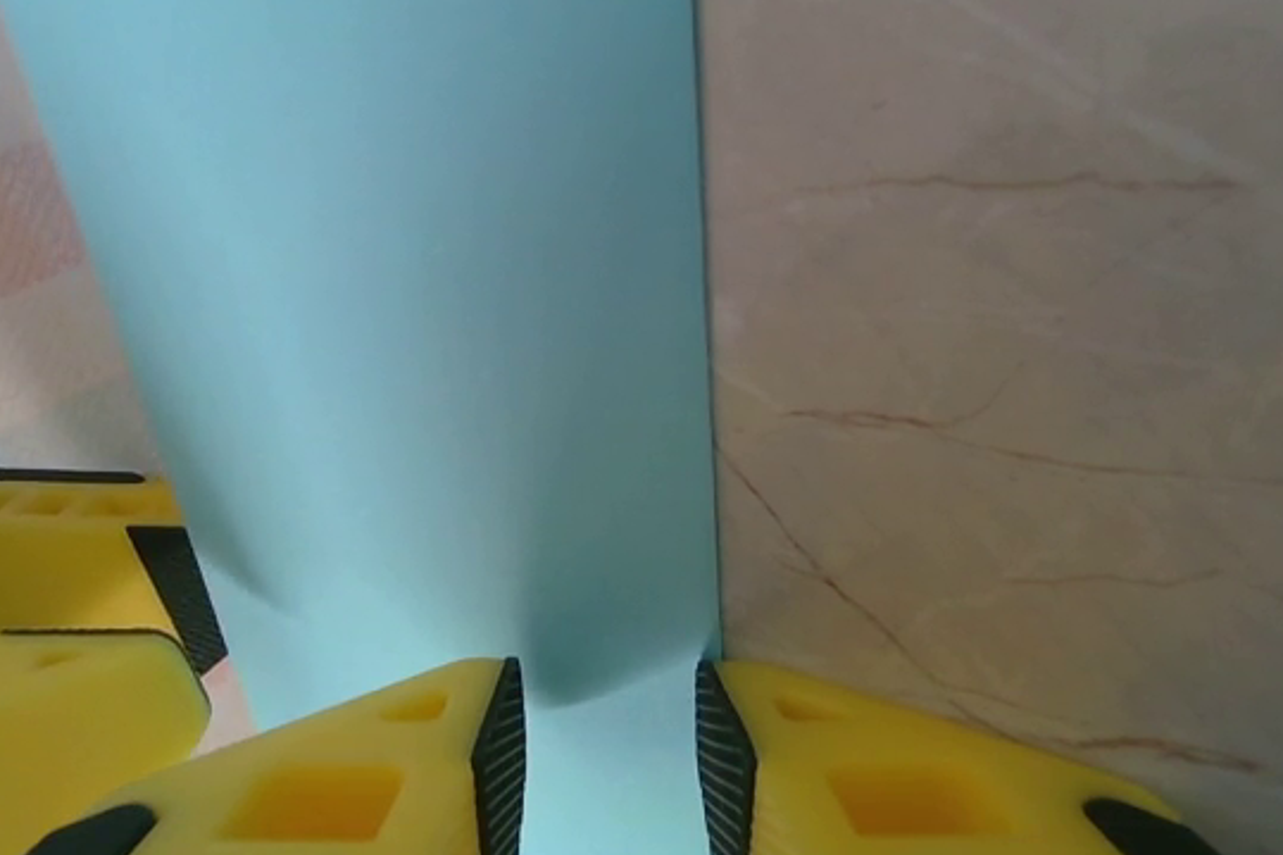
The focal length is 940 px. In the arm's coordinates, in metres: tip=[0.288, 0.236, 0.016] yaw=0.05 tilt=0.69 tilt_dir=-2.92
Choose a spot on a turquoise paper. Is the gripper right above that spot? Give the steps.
Turquoise paper: at (353, 32)
Where the gripper would land: (634, 681)
Offset right in the picture ~ -0.028 m
Offset up in the picture ~ 0.061 m
Picture right, in the arm's axes = (cos(yaw), sin(yaw)) = (cos(0.05), sin(0.05)) = (0.999, 0.050)
Picture up, in the arm's axes = (-sin(yaw), cos(yaw)) = (-0.050, 0.999)
Move = offset right * picture right + offset up * picture up = -0.028 * (0.999, 0.050) + 0.061 * (-0.050, 0.999) = (-0.031, 0.060) m
Goal = tip + move = (0.288, 0.236) + (-0.031, 0.060) = (0.257, 0.296) m
Length of the move = sqrt((-0.031)**2 + 0.060**2) = 0.068 m
Lined up (within 0.02 m)? 0.068 >= 0.02, so no
